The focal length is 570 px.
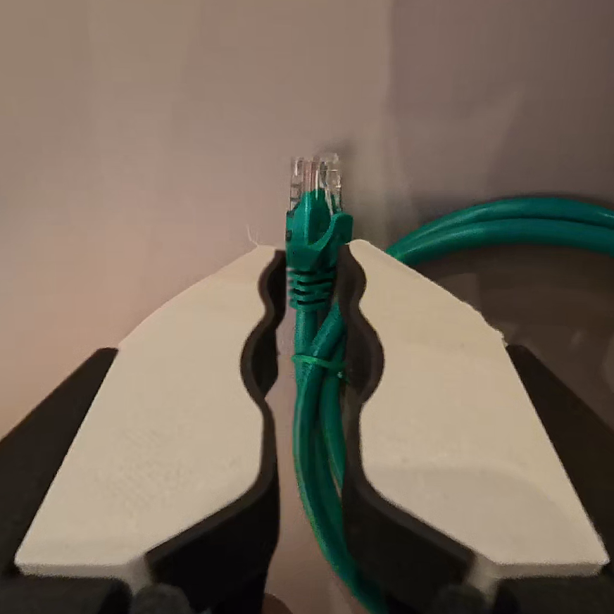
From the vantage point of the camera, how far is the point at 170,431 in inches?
3.12

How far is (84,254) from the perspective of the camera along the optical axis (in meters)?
0.170

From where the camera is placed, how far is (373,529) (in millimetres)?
70

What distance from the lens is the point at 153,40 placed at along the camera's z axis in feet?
0.484

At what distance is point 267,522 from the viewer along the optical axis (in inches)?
2.87

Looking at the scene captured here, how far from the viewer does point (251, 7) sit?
0.140m

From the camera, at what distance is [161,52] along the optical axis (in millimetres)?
148

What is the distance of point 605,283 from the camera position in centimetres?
13.7

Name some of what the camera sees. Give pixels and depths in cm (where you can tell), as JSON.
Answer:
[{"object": "green cord", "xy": [315, 440]}, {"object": "green plug", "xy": [315, 187], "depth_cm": 14.0}]
